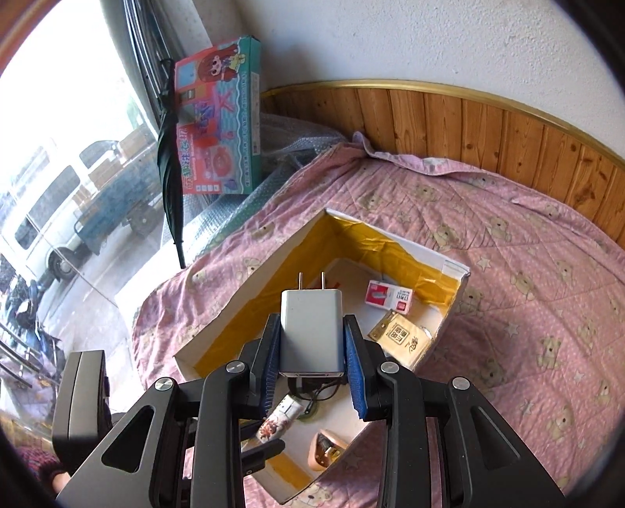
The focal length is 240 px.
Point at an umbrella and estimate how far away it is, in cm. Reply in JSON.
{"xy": [170, 172], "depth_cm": 55.0}
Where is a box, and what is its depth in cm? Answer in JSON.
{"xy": [218, 85], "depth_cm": 51.7}
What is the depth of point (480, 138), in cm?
36.9
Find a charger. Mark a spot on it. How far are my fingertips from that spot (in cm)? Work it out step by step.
Where the fingertips would meet: at (311, 325), depth ≈ 12.9 cm
Charger: at (311, 314), depth ≈ 11.4 cm
Forward = object depth − fingertip depth = 11.4 − 12.9 = -1.5 cm
Right of the fingertips ≈ 0.0 cm
Down from the fingertips ≈ -1.0 cm
Distance = √(forward² + right² + down²) = √((-1.5)² + 0.0² + (-1.0)²) = 1.8 cm
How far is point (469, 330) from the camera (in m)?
0.286
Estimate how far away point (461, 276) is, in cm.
23.9
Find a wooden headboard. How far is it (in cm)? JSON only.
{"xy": [487, 131], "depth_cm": 34.4}
